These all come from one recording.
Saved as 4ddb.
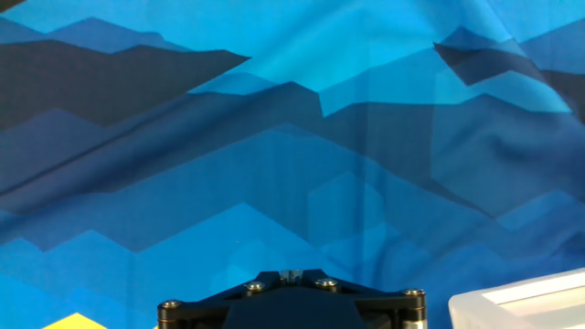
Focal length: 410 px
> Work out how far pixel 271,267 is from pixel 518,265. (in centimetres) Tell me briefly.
A string stretched from pixel 271,267 to pixel 518,265 would measure 24.1 cm.
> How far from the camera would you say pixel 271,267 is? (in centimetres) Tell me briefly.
The estimated depth of pixel 271,267 from the camera is 39.4 cm.
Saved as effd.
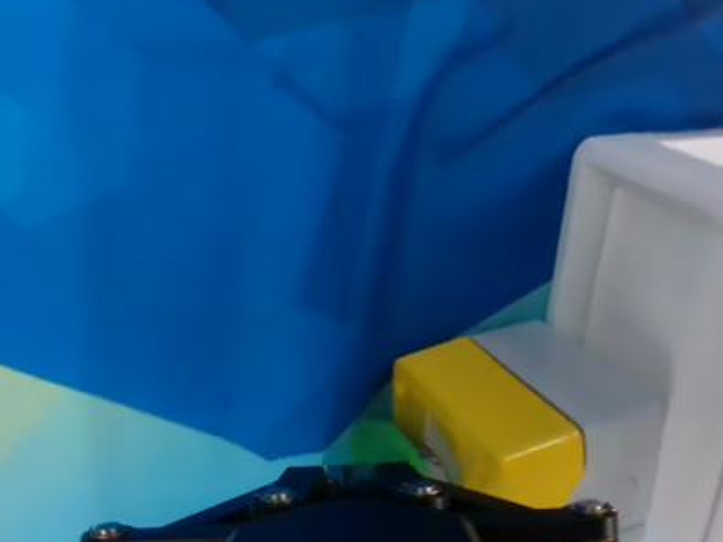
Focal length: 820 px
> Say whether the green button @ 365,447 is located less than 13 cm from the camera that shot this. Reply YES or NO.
NO
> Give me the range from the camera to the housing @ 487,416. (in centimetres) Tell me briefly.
From the viewpoint of this photo, the housing @ 487,416 is 27.7 cm away.
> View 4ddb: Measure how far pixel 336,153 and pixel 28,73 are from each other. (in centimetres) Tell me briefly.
The estimated distance from pixel 28,73 to pixel 336,153 is 29.5 cm.
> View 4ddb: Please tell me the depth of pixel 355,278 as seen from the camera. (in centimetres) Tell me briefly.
The z-distance from the camera to pixel 355,278 is 39.6 cm.
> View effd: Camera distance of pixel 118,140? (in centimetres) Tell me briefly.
The range from the camera to pixel 118,140 is 23.8 cm.
